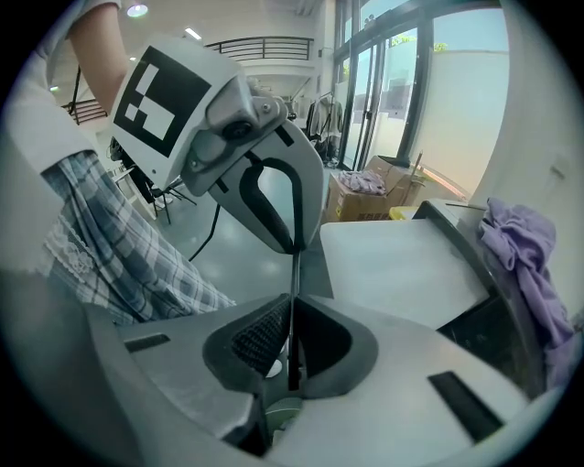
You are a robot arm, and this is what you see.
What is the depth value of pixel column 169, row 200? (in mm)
1866 mm.
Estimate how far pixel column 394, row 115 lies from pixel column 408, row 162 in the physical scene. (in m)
About 0.755 m.
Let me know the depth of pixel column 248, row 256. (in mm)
It's roughly 1278 mm from the lens.
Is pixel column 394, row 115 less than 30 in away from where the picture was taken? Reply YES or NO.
NO
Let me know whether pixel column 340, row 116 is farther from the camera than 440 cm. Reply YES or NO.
NO
